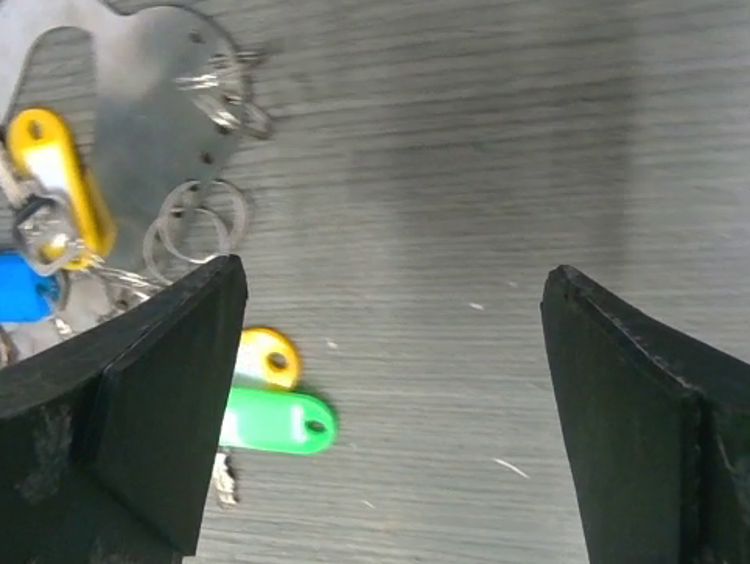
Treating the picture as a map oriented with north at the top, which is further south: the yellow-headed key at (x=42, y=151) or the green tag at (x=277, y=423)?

the green tag

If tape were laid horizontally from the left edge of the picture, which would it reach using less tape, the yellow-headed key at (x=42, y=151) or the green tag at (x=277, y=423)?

the yellow-headed key

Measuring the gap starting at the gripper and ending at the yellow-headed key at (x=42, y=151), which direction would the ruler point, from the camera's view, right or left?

left

